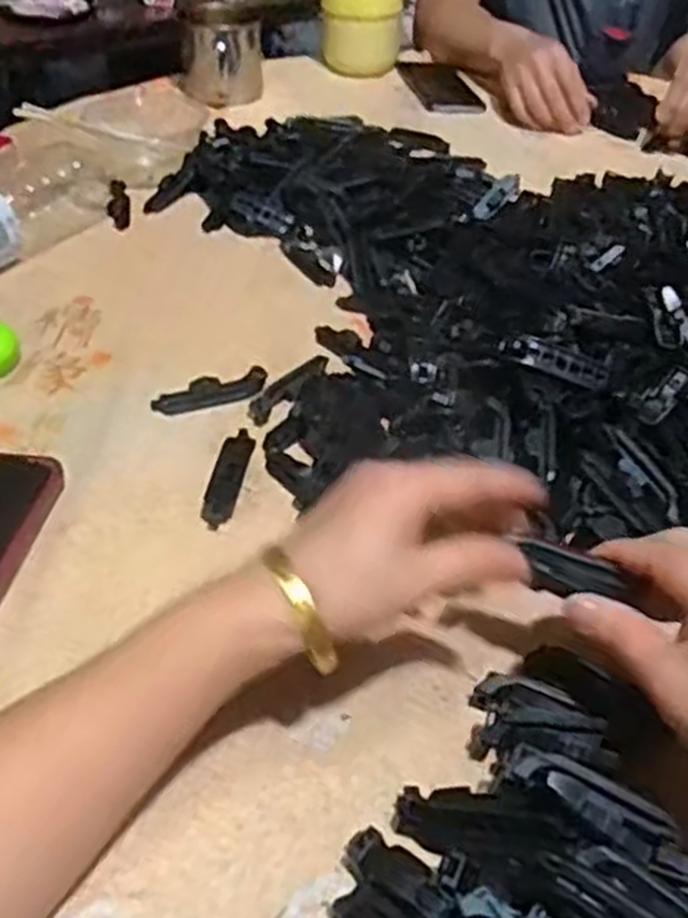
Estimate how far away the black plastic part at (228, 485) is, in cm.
50.9
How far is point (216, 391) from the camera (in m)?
0.56
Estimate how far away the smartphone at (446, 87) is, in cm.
106.8
